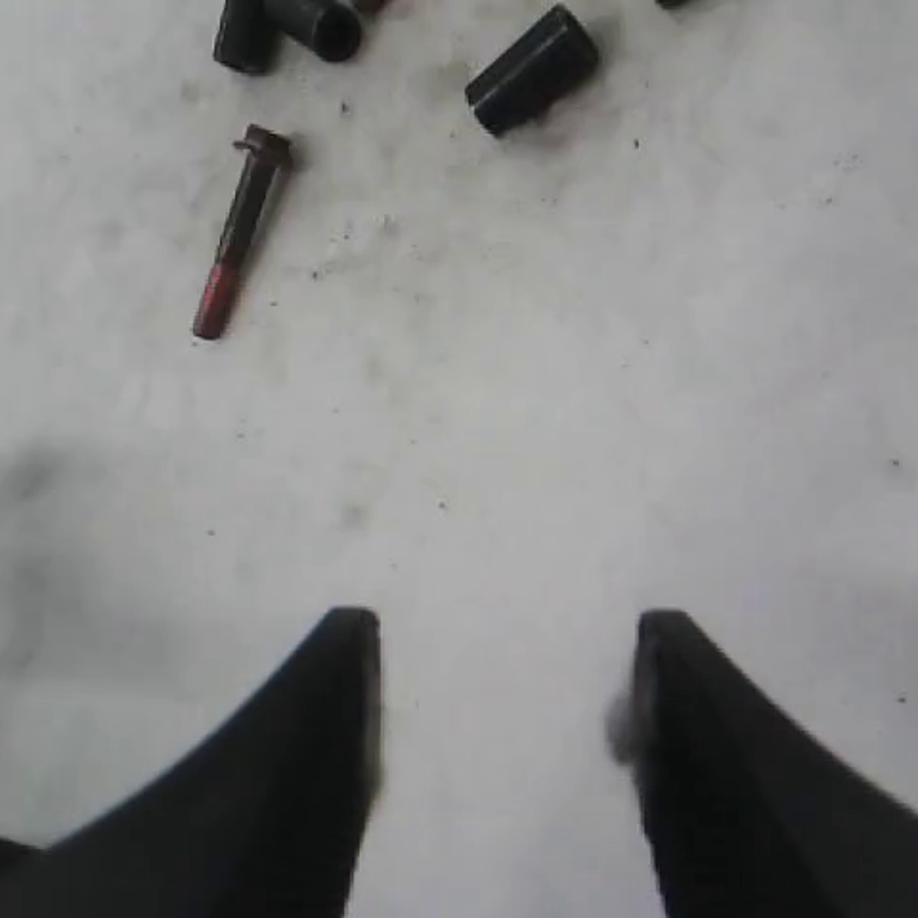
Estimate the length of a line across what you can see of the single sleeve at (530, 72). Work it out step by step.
Physical size: about 1.9 cm
Opposite edges: (508, 48), (556, 102)
Size in the image = sqrt((556 - 508)^2 + (102 - 48)^2) = 72 px
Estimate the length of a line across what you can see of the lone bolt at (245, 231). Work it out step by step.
Physical size: about 7.0 cm
Opposite edges: (221, 335), (270, 131)
Size in the image = sqrt((270 - 221)^2 + (335 - 131)^2) = 210 px
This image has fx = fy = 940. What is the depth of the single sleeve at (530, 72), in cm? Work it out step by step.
Depth = focal length * physical size / size in the image = 940 * 1.9 / 72 = 24.8 cm
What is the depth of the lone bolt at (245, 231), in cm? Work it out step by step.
Depth = focal length * physical size / size in the image = 940 * 7.0 / 210 = 31.3 cm
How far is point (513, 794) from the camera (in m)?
0.240
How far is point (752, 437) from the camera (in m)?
0.216
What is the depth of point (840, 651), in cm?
20.0
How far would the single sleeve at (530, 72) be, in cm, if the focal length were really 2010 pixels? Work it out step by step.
Depth = focal length * physical size / size in the image = 2010 * 1.9 / 72 = 53.0 cm
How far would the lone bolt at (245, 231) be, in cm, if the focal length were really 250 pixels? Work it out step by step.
Depth = focal length * physical size / size in the image = 250 * 7.0 / 210 = 8.3 cm
